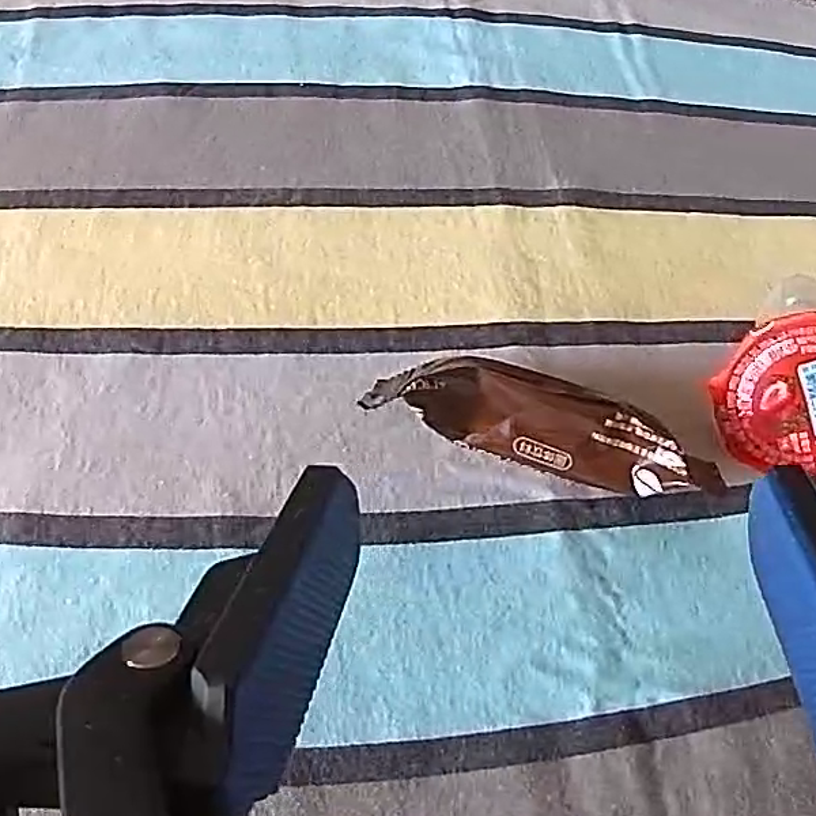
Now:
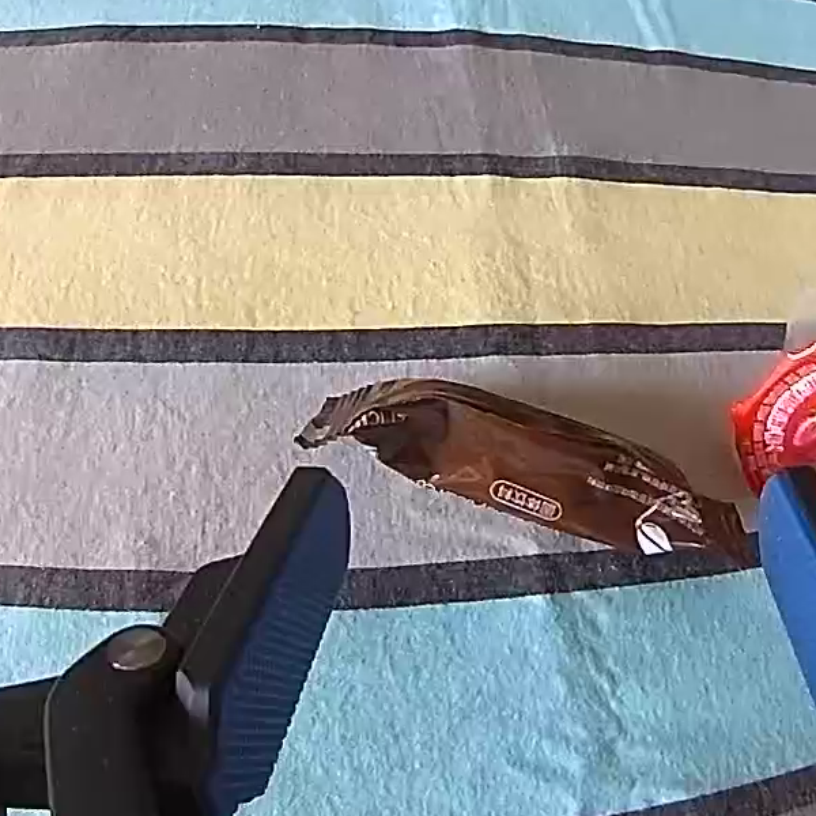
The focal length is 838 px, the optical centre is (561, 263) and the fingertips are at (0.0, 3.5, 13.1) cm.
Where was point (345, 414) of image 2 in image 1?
[395, 385]
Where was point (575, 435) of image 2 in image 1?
[581, 396]
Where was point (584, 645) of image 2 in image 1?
[592, 571]
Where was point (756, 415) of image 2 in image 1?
[729, 385]
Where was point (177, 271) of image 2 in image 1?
[248, 282]
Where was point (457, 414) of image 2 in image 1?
[486, 381]
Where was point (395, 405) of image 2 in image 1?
[437, 375]
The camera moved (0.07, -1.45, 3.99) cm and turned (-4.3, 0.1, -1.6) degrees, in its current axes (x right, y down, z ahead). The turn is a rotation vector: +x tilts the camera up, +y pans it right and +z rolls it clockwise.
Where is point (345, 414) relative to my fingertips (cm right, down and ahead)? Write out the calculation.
Same point in image 1: (395, 385)
Lens distortion: small
Corrected for the turn = (395, 385) rotated by (4.3, -0.1, 1.6) degrees = (392, 317)
Disparity in y = 317 - 414 = -97 px
Pixels from centre = 317 - 263 = 54 px
Depth = (focal length * move down - pixels from centre * move ahead) / disparity = (838 * (-1.45) - 54 * 3.99) / (-97) = (-1215.1 - 215.46) / (-97) = -1430.56 / (-97) = 14.7 cm
Right of the camera: about -3.9 cm
Down from the camera: about 2.8 cm
From the fingertips = (right, down, depth) - fingertips = (-3.9, 2.8, 14.7) - (0.0, 3.5, 13.1) = (-3.9, -0.7, 1.6) cm
Between the fingers? no
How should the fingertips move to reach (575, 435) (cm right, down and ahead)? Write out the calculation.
Same point in image 1: (581, 396)
Lens distortion: small
Corrected for the turn = (581, 396) rotated by (4.3, -0.1, 1.6) degrees = (577, 333)
Disparity in y = 333 - 435 = -102 px
Pixels from centre = 333 - 263 = 70 px
Depth = (focal length * move down - pixels from centre * move ahead) / disparity = (838 * (-1.45) - 70 * 3.99) / (-102) = (-1215.1 - 279.3) / (-102) = -1494.4 / (-102) = 14.7 cm
Right of the camera = (x - centre x) * depth / focal length = (575 - 561) * 14.7 / 838 = 0.2 cm
Down from the camera = (y - centre y) * depth / focal length = (435 - 263) * 14.7 / 838 = 3.0 cm
From the fingertips = (right, down, depth) - fingertips = (0.2, 3.0, 14.7) - (0.0, 3.5, 13.1) = (0.2, -0.5, 1.6) cm
Between the fingers? no
